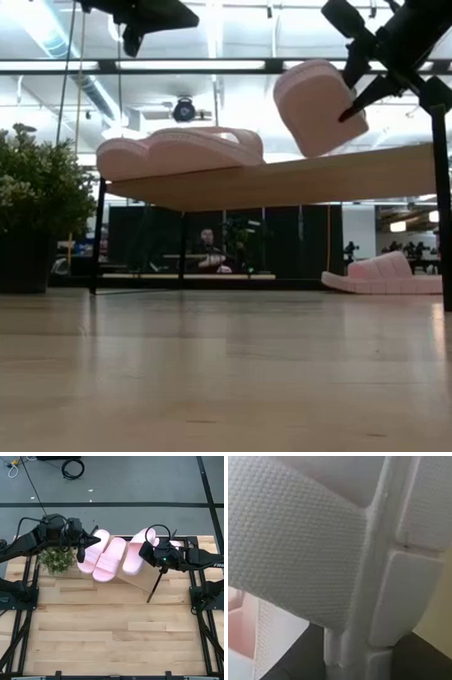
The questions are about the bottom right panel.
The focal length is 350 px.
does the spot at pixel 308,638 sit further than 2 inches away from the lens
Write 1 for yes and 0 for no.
1
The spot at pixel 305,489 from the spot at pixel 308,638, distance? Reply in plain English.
Straight-line distance, the spot at pixel 305,489 to the spot at pixel 308,638: 1.5 inches.
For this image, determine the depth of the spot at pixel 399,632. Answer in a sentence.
The picture puts the spot at pixel 399,632 at a depth of 3.6 inches.
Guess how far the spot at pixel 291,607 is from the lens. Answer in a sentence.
From the lens, the spot at pixel 291,607 is about 3.0 inches away.
